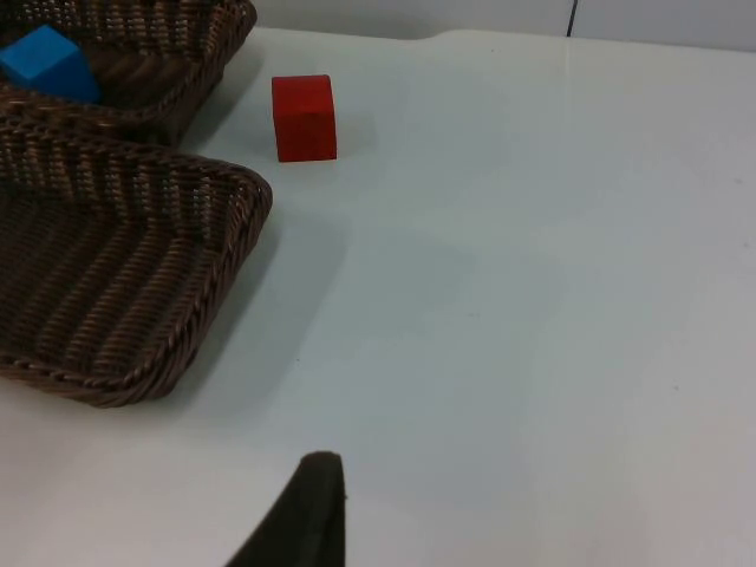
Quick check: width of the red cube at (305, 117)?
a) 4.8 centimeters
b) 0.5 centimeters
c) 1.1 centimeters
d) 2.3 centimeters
a
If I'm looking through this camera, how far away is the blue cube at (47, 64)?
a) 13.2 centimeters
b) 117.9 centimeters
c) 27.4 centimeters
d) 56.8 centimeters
d
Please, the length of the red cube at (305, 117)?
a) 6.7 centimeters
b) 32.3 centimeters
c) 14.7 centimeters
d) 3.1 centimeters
a
